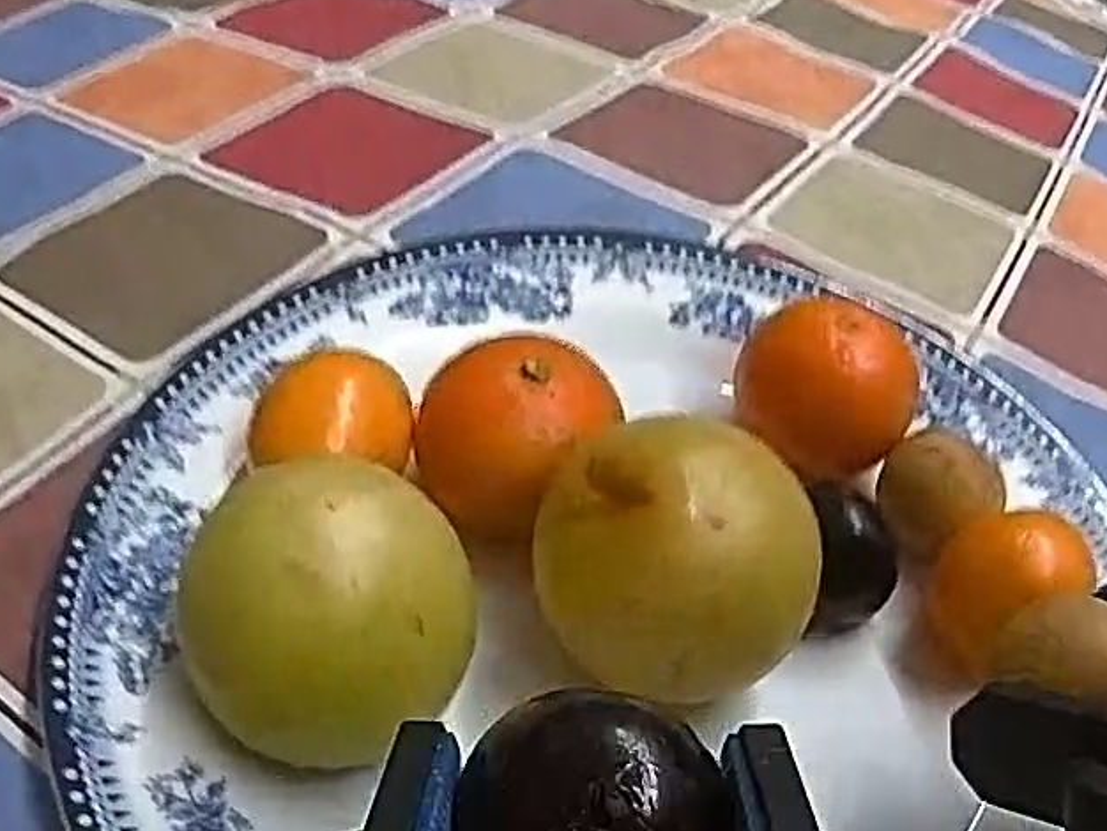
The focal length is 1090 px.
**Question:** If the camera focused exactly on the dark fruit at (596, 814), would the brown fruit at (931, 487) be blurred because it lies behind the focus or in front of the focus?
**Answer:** behind the focus

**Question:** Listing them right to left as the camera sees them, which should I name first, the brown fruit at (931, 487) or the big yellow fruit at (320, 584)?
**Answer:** the brown fruit

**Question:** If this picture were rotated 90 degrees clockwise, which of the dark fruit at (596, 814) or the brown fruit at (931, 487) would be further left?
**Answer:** the dark fruit

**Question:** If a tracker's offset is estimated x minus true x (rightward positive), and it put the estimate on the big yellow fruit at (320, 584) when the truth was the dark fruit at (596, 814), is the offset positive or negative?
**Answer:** negative

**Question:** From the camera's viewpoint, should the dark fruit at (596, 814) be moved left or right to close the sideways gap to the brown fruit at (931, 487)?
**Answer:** right

